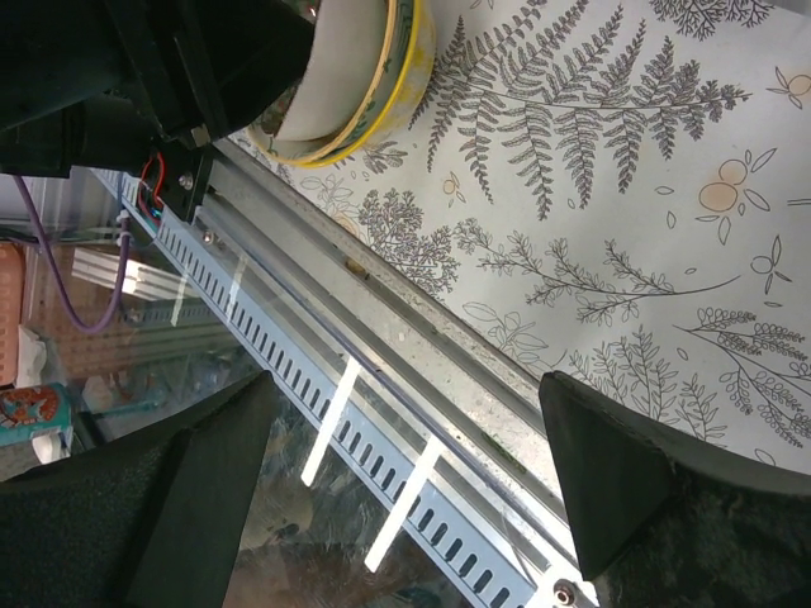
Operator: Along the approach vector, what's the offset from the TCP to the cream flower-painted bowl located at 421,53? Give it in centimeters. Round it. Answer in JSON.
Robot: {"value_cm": 15}
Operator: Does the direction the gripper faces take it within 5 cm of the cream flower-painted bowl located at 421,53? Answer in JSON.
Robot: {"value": true}
